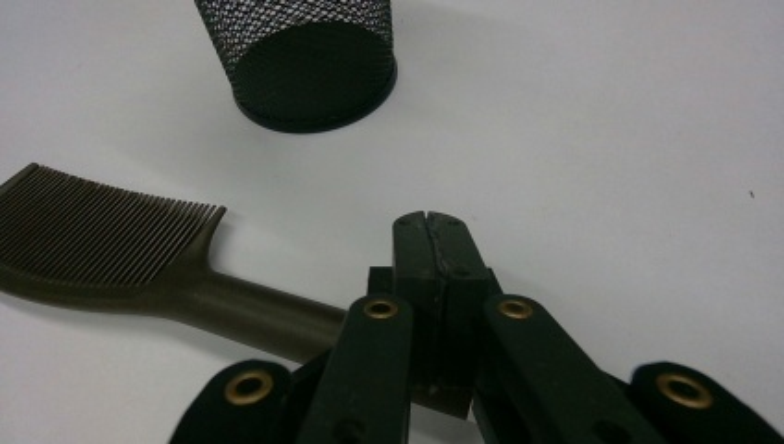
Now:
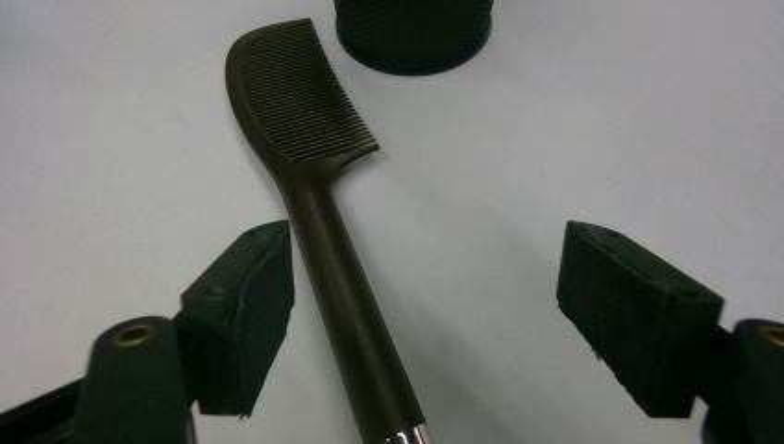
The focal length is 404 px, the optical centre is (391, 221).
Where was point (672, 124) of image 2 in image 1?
[595, 141]
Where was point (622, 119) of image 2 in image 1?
[545, 143]
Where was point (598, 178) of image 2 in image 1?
[532, 210]
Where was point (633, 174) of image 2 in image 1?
[567, 200]
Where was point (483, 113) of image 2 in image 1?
[400, 160]
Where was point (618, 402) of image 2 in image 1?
out of view
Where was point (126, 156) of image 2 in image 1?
out of view
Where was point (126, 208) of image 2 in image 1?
out of view
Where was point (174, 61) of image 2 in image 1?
[51, 154]
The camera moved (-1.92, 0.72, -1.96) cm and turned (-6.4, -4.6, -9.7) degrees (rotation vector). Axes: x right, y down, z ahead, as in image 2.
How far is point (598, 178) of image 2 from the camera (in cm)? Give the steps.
Match in image 1: (532, 210)
Lens distortion: small
With the camera's turn undone = (532, 210) rotated by (6.4, 4.6, 9.7) degrees = (574, 191)
Shift in x = 574 - 598 = -24 px
Pixels from centre = 574 - 391 = 183 px
Depth = (focal length * move right - pixels from centre * move ahead) / shift = (404 * (-1.92) - 183 * (-1.96)) / (-24) = (-775.68 - (-358.68)) / (-24) = -417 / (-24) = 17.4 cm
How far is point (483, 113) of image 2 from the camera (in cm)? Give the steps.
Match in image 1: (400, 160)
Lens distortion: small
With the camera's turn undone = (400, 160) rotated by (6.4, 4.6, 9.7) degrees = (447, 118)
Shift in x = 447 - 483 = -36 px
Pixels from centre = 447 - 391 = 56 px
Depth = (focal length * move right - pixels from centre * move ahead) / shift = (404 * (-1.92) - 56 * (-1.96)) / (-36) = (-775.68 - (-109.76)) / (-36) = -665.92 / (-36) = 18.5 cm
